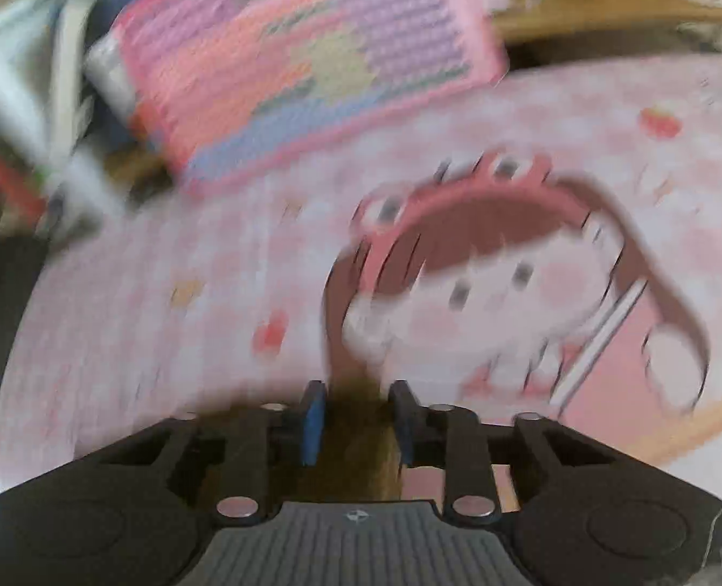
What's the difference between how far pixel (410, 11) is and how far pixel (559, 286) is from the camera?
3.1 inches behind.
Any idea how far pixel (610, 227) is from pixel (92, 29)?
~18.8 inches
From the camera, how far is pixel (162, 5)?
Close to 10.5 inches.
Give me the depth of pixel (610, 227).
Approximately 8.2 inches.
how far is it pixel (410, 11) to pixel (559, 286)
They're about 10.2 inches apart.
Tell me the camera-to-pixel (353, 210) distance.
Roughly 11.3 inches.
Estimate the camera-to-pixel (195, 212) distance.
Close to 14.4 inches.
